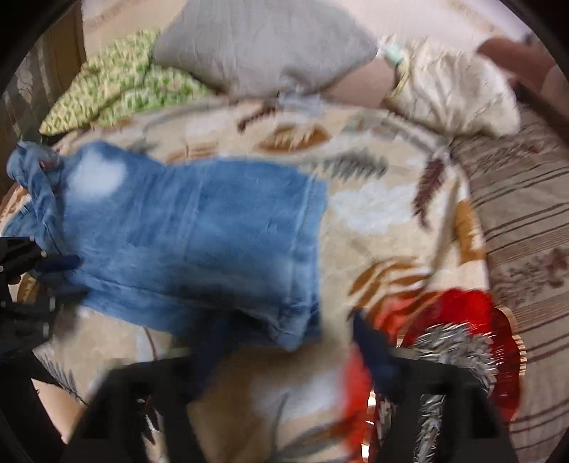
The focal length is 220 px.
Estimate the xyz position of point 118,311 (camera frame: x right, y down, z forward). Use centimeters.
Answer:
(-15.6, 5.6, 15.2)

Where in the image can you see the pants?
(199, 235)

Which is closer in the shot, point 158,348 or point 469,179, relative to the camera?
point 158,348

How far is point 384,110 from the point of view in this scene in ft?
1.472

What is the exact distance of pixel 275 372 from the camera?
6.04 inches

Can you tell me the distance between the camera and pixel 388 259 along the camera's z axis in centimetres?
21.6

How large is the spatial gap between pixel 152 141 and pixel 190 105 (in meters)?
0.165

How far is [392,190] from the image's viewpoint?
279 millimetres

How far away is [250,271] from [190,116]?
0.403m

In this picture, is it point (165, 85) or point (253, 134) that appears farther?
point (165, 85)

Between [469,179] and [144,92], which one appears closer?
[469,179]

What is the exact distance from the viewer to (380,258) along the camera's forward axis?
0.715 ft

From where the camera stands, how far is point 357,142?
0.338 metres

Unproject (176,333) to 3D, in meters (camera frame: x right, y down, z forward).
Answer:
(-0.091, 0.068, 0.153)

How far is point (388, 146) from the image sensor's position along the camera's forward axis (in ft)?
1.124

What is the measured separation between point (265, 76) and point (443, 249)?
43.4 centimetres

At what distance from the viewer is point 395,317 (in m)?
0.183

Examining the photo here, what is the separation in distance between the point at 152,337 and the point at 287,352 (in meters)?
0.120
